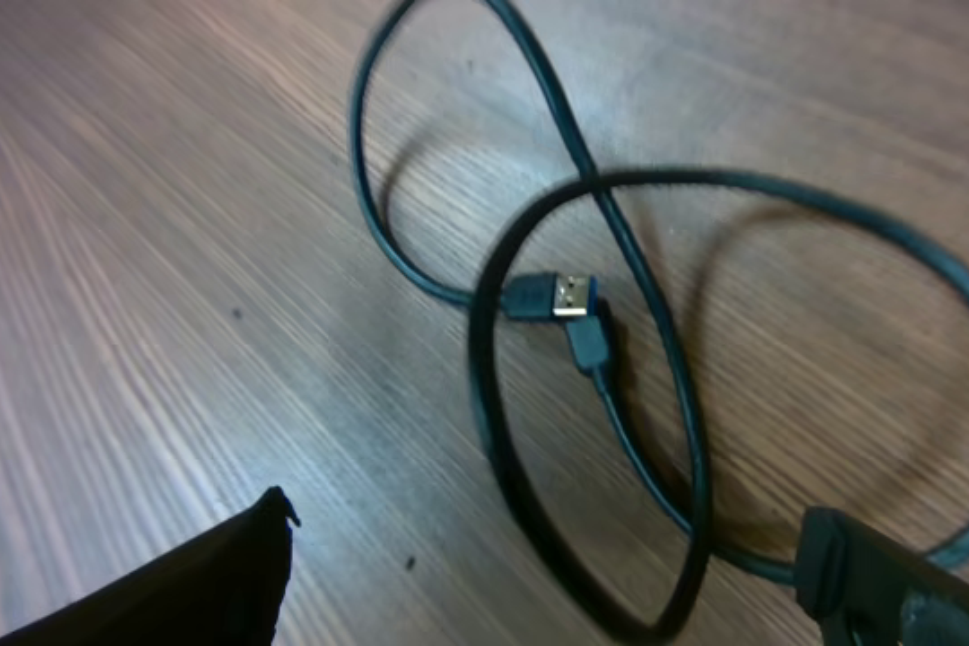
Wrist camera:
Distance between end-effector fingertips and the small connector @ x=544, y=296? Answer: Close to 96 mm.
